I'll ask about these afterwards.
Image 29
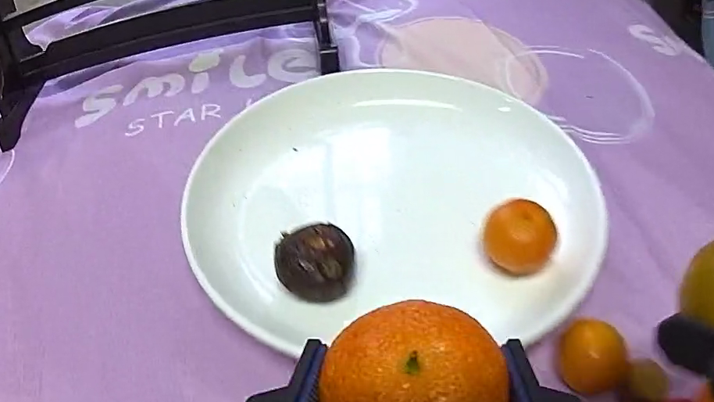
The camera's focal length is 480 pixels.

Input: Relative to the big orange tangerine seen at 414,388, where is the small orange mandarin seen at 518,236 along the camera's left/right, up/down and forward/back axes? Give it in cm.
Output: 5.6 right, 3.0 up, 15.8 forward
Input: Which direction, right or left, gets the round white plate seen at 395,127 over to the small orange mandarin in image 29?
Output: right
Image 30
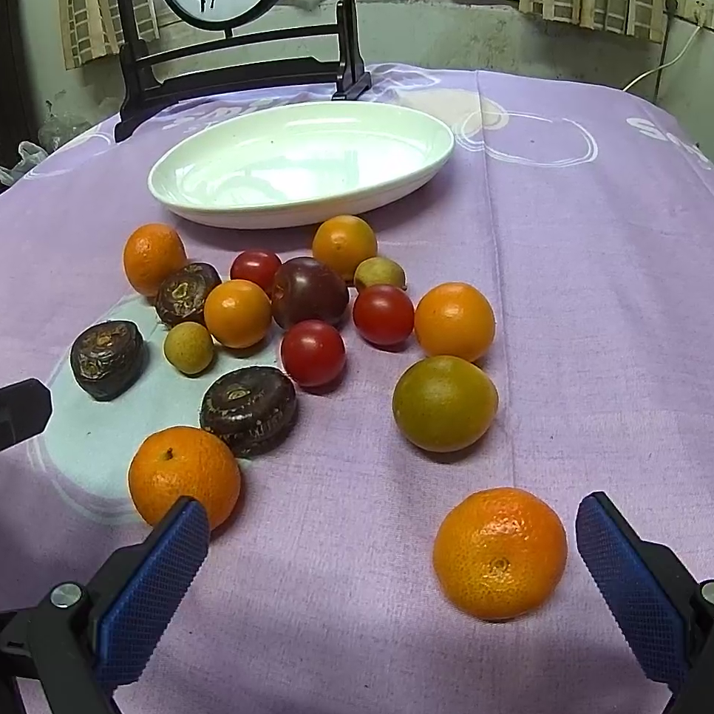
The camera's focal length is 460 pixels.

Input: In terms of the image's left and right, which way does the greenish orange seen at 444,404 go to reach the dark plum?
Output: left
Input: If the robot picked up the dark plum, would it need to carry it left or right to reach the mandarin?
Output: right
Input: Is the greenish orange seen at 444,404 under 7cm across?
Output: Yes.
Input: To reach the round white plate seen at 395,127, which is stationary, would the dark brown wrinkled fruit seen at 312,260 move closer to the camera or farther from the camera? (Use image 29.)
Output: farther
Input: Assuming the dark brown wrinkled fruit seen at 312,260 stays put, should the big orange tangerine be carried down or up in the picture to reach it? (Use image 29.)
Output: up
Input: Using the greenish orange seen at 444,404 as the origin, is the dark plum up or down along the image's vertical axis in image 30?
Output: up
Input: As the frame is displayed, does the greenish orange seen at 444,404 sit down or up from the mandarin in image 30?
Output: up
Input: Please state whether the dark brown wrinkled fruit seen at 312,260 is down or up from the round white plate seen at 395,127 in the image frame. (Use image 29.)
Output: down
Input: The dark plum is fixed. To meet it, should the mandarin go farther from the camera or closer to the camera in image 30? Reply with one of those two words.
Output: farther
